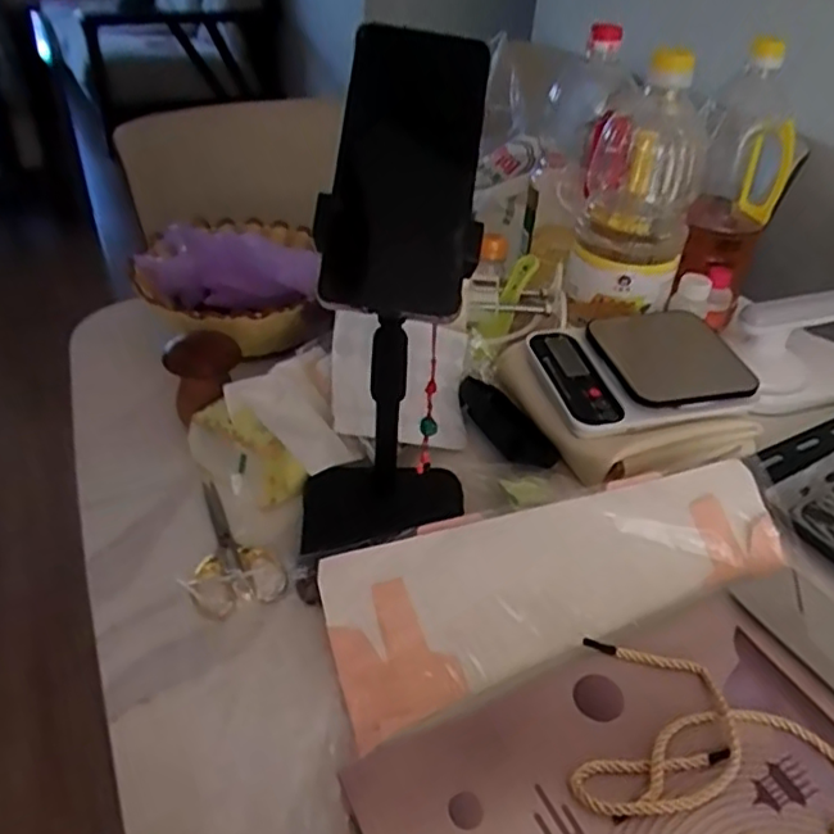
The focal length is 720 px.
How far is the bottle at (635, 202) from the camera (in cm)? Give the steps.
Opposite edges: (667, 46), (616, 315)
Physical size ~ 26.8 cm
Apparent size = sqrt((667 - 616)**2 + (315 - 46)**2) = 274 px
Depth = focal length * physical size / apparent size = 720 * 26.8 / 274 = 70.4 cm
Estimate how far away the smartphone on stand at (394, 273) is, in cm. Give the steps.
Opposite edges: (408, 27), (384, 542)
Physical size ~ 33.4 cm
Apparent size = sqrt((408 - 384)**2 + (542 - 27)**2) = 516 px
Depth = focal length * physical size / apparent size = 720 * 33.4 / 516 = 46.6 cm
